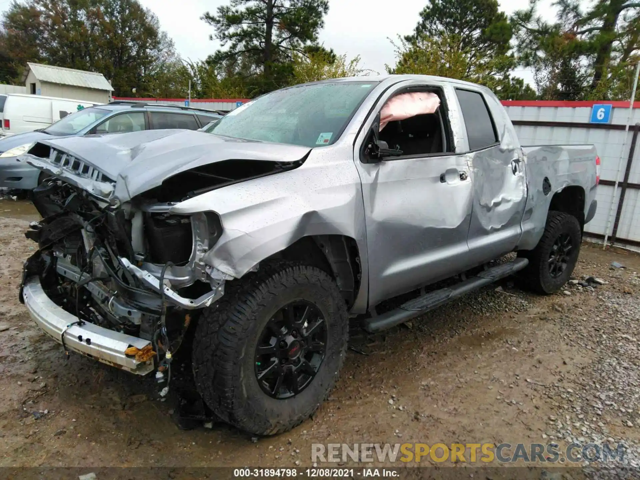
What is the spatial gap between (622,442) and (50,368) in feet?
11.9

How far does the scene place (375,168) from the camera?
288cm

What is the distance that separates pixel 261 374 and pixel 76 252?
1387 mm

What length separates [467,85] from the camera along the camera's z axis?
3.91 m

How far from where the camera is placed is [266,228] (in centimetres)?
227

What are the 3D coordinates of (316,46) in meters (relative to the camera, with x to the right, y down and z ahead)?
(-0.23, -11.78, 28.06)

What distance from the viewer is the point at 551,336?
4.06m

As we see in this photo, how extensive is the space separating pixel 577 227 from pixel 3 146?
28.5 ft

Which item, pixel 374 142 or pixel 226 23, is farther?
pixel 226 23

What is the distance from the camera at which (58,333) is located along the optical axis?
2.41 metres

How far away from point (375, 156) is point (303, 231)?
0.76m

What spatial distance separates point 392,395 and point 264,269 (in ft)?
4.34

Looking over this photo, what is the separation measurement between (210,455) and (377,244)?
151cm

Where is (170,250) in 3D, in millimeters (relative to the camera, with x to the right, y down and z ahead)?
(-728, 51, 2238)

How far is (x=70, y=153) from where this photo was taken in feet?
8.54

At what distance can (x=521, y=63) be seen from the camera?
23750mm

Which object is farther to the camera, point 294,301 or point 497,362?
point 497,362

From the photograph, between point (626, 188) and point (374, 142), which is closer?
point (374, 142)

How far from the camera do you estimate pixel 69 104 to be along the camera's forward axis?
11.9m

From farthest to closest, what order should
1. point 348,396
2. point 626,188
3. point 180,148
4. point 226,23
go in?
1. point 226,23
2. point 626,188
3. point 348,396
4. point 180,148

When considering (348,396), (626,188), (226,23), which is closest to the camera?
(348,396)

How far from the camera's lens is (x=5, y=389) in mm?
2879

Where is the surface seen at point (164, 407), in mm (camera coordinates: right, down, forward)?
(-947, 1018, 2803)
